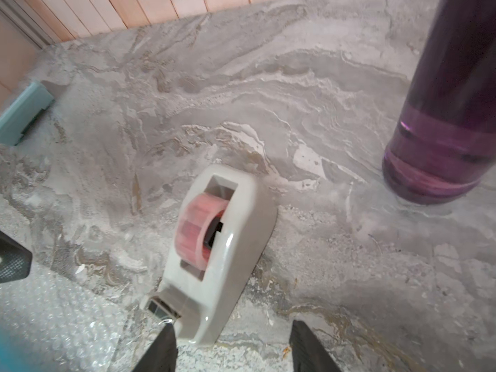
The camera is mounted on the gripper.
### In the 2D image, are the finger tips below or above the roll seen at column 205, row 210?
below

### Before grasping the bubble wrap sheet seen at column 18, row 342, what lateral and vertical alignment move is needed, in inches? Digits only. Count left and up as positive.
(+9.0, -5.6)

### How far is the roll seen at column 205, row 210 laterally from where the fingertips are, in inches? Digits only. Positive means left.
+0.9

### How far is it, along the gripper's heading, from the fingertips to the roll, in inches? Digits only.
2.7

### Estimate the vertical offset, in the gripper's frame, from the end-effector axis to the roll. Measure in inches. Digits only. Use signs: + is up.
+0.7

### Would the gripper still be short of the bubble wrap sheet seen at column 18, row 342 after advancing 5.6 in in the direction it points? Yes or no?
no

